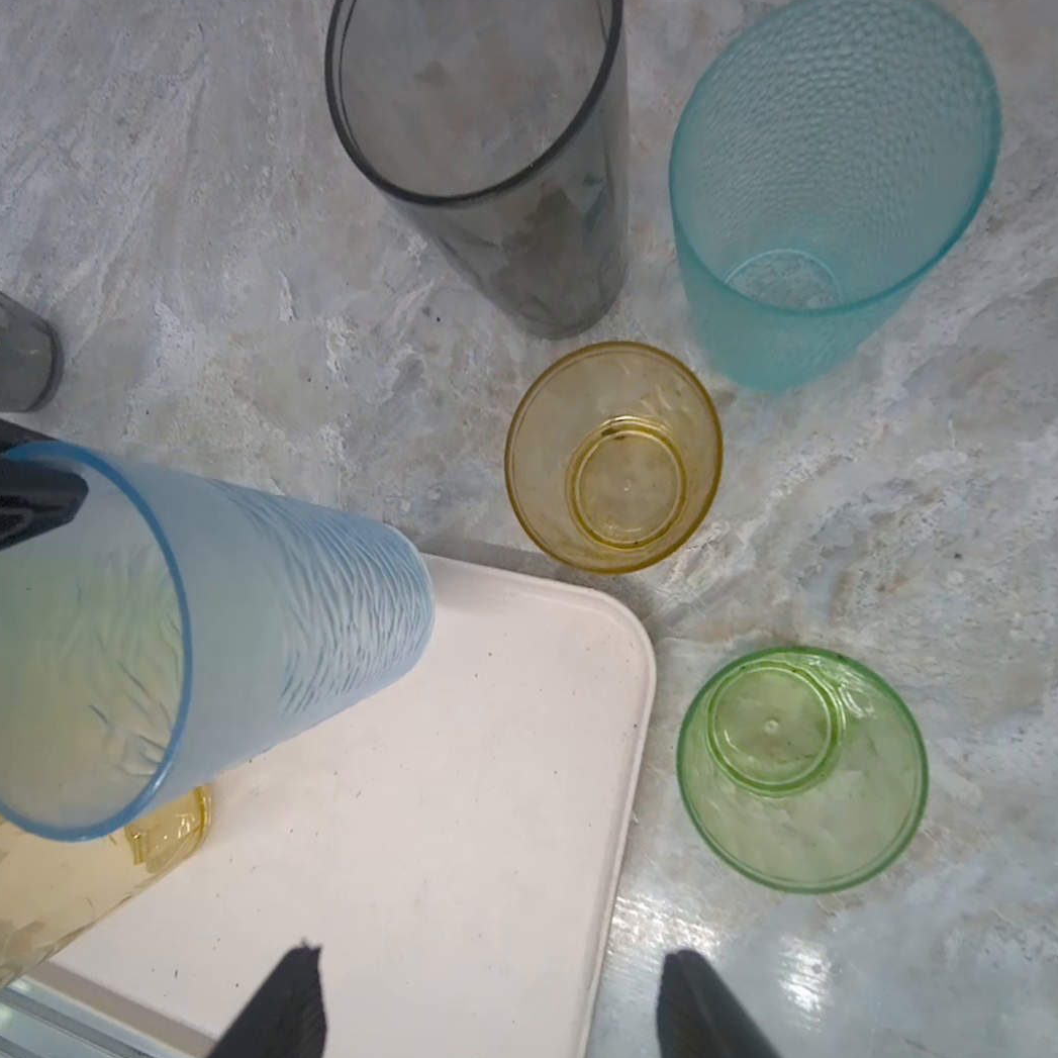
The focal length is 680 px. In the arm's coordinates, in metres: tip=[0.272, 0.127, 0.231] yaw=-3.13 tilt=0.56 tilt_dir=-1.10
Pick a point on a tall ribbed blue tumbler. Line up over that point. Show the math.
Tall ribbed blue tumbler: pixel (883, 72)
Where the gripper would land: (635, 740)
Gap right in the image ≈ 0.078 m
Gap up in the image ≈ 0.191 m
Image right, in the arm's axes = (cos(yaw), sin(yaw)) = (cos(-3.13), sin(-3.13)) = (-1.000, -0.012)
Image up, in the arm's axes = (-sin(yaw), cos(yaw)) = (0.012, -1.000)
Move = gap right * image right + gap up * image up = 0.078 * (-1.000, -0.012) + 0.191 * (0.012, -1.000) = (-0.076, -0.192) m
Goal = tip + move = (0.272, 0.127) + (-0.076, -0.192) = (0.196, -0.065) m
Length of the move = sqrt((-0.076)^2 + (-0.192)^2) = 0.206 m
Lined up already (within 0.02 m)? 0.206 >= 0.02, so no
